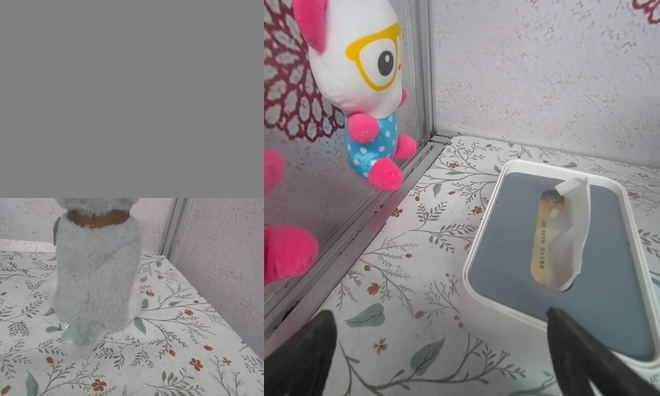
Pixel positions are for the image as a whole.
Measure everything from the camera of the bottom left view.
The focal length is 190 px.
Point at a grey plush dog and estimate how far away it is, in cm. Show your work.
Position in the image: (97, 277)
Edge pixels: (55, 250), (141, 250)
Size in pixels = 141 - 55 = 86 px
True size ≈ 10.4 cm
Depth = focal length × true size / size in pixels = 190 × 10.4 / 86 = 23.0 cm
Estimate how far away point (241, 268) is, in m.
0.333
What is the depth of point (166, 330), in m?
0.284
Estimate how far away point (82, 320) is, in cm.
22.4
